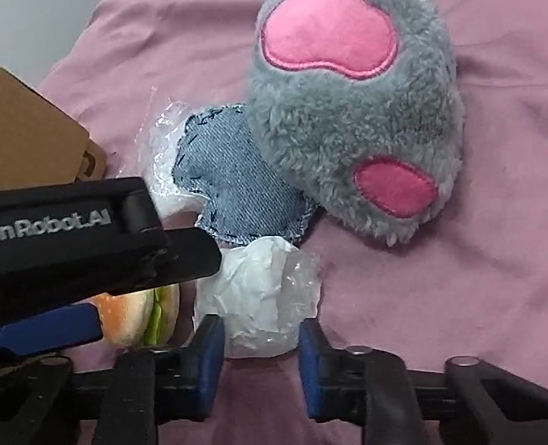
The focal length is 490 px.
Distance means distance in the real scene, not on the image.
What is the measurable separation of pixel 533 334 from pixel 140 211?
0.373 ft

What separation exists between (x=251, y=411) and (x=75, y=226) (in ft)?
0.327

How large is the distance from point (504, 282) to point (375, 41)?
83 millimetres

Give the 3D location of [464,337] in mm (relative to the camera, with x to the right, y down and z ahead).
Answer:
(58, 35, 139)

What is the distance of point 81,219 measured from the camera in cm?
10.0

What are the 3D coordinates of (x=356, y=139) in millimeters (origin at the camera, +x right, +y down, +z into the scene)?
(23, -24, 137)

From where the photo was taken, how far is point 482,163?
0.533ft

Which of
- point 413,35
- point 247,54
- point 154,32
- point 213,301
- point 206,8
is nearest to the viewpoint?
point 413,35

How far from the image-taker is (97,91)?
1.151 feet

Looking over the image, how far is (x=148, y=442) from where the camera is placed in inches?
2.45

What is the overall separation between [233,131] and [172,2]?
0.197 meters

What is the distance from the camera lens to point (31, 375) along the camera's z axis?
81mm

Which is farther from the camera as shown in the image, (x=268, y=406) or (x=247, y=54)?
(x=247, y=54)

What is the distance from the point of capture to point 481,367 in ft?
0.287

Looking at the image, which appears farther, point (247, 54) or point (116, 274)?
point (247, 54)

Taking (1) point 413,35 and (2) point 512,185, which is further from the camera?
(2) point 512,185

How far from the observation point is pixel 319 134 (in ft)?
0.457

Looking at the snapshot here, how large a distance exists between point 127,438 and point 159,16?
339mm

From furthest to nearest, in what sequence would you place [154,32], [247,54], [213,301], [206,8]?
[154,32] > [206,8] > [247,54] > [213,301]

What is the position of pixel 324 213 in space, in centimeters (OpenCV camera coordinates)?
(2.0, -0.4, 19.2)

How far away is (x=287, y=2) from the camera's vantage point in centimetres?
15.1

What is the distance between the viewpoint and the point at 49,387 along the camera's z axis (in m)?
0.077

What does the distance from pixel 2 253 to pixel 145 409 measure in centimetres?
4.2
